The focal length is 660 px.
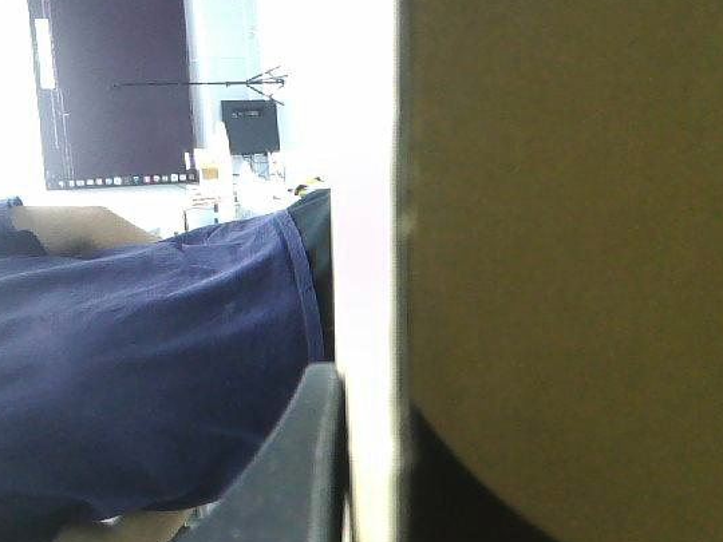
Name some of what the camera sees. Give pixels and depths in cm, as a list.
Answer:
- board (591, 217): 8.4 cm

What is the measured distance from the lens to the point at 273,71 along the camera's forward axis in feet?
14.253

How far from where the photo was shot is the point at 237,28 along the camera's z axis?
4360 mm

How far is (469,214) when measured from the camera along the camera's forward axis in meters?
0.083

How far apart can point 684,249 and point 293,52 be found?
422.5 centimetres

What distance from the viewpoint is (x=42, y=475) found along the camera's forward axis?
693 millimetres

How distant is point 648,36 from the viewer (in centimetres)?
7.7

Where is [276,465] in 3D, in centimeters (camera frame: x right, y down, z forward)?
(-1.1, 2.4, 8.4)

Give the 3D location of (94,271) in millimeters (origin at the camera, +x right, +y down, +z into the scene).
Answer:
(-330, 0, 814)

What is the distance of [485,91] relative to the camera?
7.9cm

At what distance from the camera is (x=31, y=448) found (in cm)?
68.8

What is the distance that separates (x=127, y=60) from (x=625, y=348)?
183.25 inches

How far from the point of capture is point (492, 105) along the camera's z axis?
7.9cm

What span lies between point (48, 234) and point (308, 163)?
3.182m

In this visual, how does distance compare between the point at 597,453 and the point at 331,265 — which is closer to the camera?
the point at 597,453

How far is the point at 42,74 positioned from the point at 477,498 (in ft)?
15.689

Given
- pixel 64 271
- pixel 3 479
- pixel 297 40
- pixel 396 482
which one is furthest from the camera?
pixel 297 40

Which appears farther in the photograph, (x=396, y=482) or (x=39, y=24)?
(x=39, y=24)
